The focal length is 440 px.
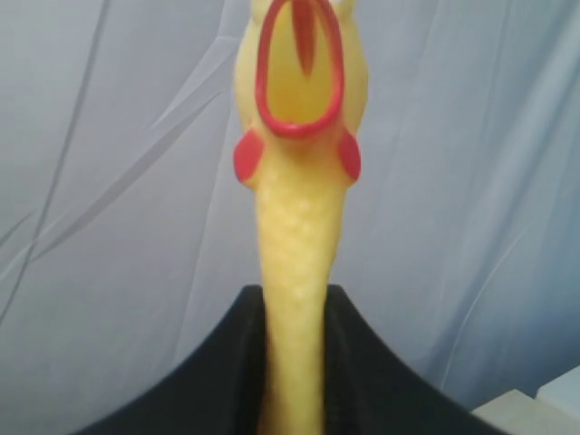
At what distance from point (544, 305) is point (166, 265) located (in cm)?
96.8

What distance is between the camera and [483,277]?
82.9cm

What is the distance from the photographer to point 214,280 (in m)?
0.46

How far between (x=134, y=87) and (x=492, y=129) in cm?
55.8

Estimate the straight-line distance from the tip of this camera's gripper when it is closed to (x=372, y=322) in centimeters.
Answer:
57.3

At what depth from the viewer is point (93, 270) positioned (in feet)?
1.25

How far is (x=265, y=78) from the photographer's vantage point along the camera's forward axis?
0.334 ft

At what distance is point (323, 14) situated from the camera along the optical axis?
0.10 m

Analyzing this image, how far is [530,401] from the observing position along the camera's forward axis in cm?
75.4

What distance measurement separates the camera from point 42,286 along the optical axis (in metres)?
0.36

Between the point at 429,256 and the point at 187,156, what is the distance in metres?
0.45

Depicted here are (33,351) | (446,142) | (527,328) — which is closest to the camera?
(33,351)

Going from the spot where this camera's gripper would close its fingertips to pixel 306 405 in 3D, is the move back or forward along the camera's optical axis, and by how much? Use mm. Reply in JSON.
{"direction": "back", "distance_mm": 19}

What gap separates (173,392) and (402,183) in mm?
568

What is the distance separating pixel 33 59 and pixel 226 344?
306 mm

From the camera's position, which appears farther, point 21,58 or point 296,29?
point 21,58

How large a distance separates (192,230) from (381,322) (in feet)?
1.21

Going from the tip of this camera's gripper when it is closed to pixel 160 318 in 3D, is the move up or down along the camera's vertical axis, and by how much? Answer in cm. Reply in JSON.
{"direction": "down", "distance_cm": 8.6}

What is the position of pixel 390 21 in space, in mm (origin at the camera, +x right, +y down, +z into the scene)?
(114, -198, 507)

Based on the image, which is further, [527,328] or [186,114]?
[527,328]

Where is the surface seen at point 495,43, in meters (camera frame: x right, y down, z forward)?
(0.293, -0.219, 0.640)

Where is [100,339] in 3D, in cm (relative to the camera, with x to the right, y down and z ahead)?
(-16.9, 12.8, 40.4)

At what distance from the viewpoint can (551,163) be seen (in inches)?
33.79

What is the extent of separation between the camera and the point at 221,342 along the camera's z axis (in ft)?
0.28

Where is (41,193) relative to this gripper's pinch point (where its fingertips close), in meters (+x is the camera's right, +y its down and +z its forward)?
(-0.188, -0.035, 0.220)

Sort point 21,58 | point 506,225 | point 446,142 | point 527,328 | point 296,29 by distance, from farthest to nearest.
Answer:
point 527,328, point 506,225, point 446,142, point 21,58, point 296,29

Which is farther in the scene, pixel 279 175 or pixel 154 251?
pixel 154 251
